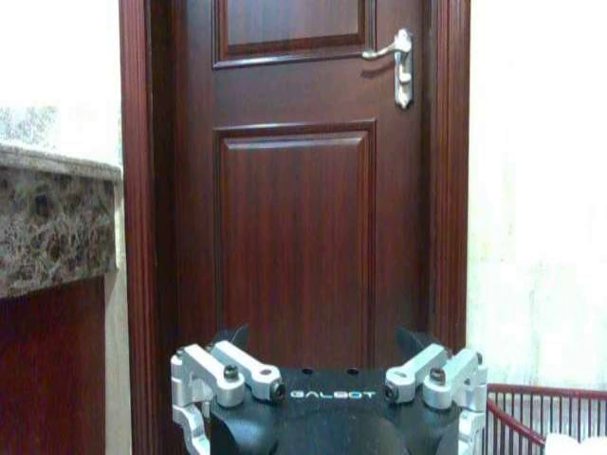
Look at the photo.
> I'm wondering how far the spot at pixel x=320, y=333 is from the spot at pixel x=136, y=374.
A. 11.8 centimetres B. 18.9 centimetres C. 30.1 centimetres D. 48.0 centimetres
D
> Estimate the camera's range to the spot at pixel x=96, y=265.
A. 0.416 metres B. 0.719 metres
B
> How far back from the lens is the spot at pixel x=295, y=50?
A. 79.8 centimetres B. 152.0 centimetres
A
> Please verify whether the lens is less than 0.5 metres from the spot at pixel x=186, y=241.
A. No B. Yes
A
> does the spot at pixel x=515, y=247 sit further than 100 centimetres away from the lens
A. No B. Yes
A
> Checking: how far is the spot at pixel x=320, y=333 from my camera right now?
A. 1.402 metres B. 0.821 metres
B
